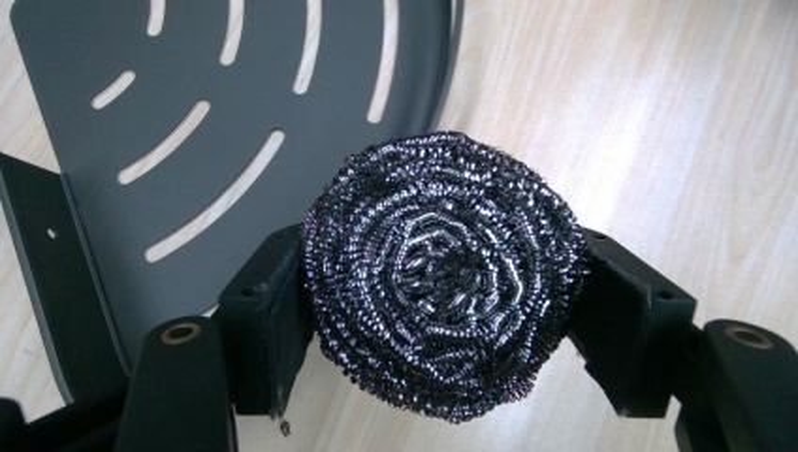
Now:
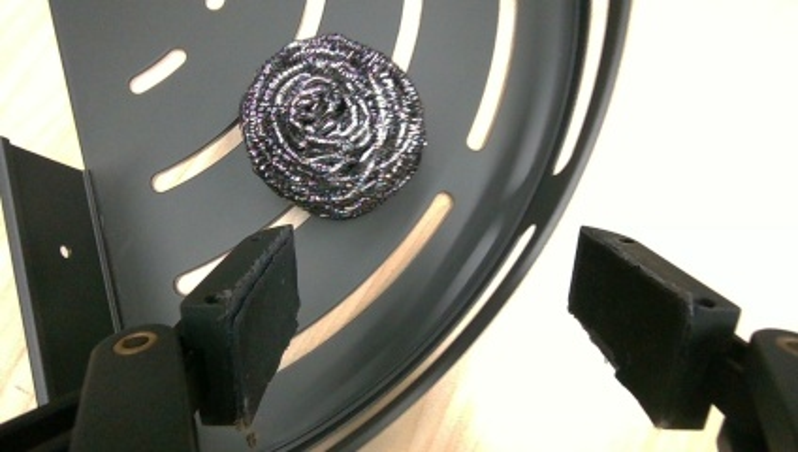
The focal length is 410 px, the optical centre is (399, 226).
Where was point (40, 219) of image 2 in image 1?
[29, 208]
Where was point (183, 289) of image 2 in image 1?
[151, 258]
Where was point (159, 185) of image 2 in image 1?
[123, 179]
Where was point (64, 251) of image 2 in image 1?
[51, 233]
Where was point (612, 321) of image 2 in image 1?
on the gripper
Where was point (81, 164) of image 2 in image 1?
[58, 169]
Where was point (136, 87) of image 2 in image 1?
[96, 104]
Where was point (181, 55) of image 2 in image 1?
[131, 75]
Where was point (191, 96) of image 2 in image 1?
[142, 107]
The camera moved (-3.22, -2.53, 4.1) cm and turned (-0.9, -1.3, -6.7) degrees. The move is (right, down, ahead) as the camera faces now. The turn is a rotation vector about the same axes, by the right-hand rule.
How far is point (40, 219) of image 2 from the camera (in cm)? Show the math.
Match in image 1: (29, 208)
Lens distortion: small
With the camera's turn undone = (29, 208) rotated by (0.9, 1.3, 6.7) degrees = (50, 160)
Shift in y = 160 - 219 = -59 px
Pixels from centre = 160 - 226 = -66 px
Depth = (focal length · move down - pixels from centre · move ahead) / shift = (410 · (-2.53) - (-66) · 4.1) / (-59) = (-1037.3 - (-270.6)) / (-59) = -766.7 / (-59) = 13.0 cm
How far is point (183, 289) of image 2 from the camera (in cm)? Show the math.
Match in image 1: (151, 258)
Lens distortion: small
With the camera's turn undone = (151, 258) rotated by (0.9, 1.3, 6.7) degrees = (162, 223)
Shift in y = 223 - 289 = -66 px
Pixels from centre = 223 - 226 = -3 px
Depth = (focal length · move down - pixels from centre · move ahead) / shift = (410 · (-2.53) - (-3) · 4.1) / (-66) = (-1037.3 - (-12.3)) / (-66) = -1025 / (-66) = 15.5 cm
